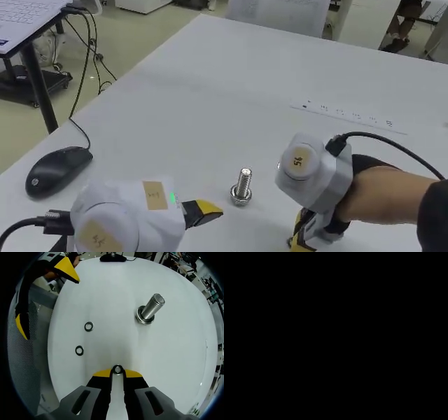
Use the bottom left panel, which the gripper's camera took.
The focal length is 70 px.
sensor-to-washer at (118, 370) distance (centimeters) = 12.1
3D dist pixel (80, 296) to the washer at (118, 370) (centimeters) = 18.2
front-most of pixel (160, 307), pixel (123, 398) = pixel (160, 307)
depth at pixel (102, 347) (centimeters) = 12.8
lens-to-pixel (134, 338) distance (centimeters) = 12.9
